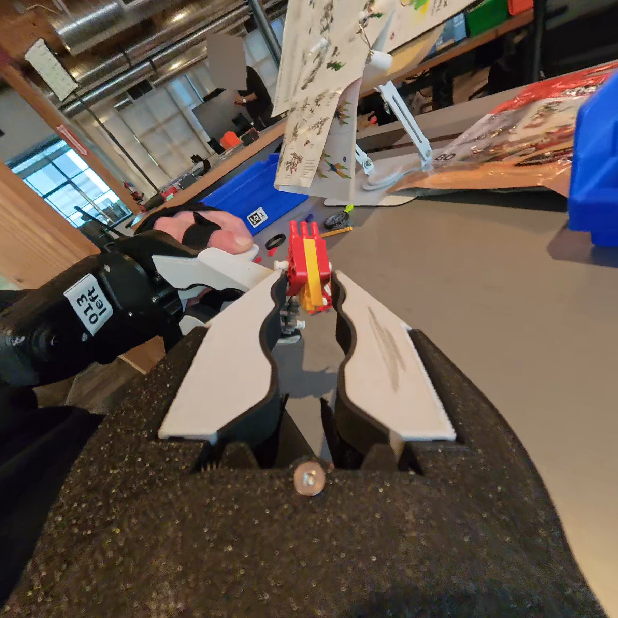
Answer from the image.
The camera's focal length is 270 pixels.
nearest pick (the spot at x=276, y=298, the spot at x=541, y=150) ... The spot at x=276, y=298
camera-to-spot at x=2, y=3 distance ... 329.0 centimetres
the spot at x=42, y=397 depth ... 221.2 centimetres
